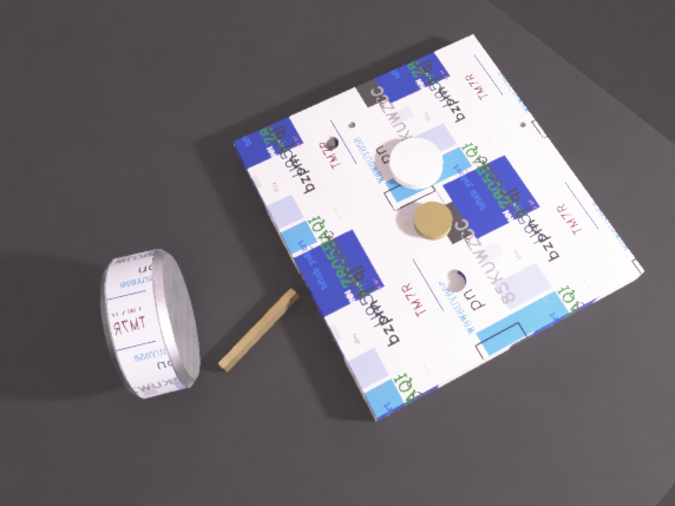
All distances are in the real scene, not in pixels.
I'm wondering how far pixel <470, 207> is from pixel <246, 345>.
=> Roughly 6.9 in
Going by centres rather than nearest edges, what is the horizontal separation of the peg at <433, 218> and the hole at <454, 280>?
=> Roughly 1.7 in
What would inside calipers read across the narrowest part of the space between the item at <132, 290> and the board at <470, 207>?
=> Roughly 2.7 in
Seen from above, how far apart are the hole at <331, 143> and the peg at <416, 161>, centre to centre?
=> Roughly 2.5 in
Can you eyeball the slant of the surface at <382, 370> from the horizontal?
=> Roughly 0 deg
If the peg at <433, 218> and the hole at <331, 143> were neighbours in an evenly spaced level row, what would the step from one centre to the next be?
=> Roughly 3.7 in
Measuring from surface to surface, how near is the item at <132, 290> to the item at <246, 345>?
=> Roughly 0.4 in
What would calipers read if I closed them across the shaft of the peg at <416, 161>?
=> Roughly 1.4 in
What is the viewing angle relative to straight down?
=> Roughly 21 deg
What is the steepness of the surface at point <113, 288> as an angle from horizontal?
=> Roughly 15 deg
